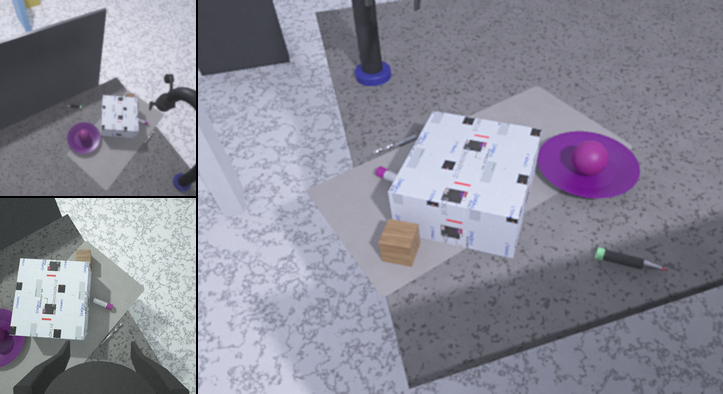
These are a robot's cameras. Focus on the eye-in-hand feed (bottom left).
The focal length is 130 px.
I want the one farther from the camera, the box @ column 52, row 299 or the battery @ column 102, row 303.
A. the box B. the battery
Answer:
B. the battery
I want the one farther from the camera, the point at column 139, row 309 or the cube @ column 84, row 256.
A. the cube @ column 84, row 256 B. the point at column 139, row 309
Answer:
B. the point at column 139, row 309
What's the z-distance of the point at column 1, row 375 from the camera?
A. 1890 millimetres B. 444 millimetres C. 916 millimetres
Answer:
B. 444 millimetres
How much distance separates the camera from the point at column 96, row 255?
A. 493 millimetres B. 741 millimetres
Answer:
A. 493 millimetres
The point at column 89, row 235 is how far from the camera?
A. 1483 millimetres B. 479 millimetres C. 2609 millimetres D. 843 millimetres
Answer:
A. 1483 millimetres
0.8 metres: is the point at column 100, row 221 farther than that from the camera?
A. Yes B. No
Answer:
A. Yes
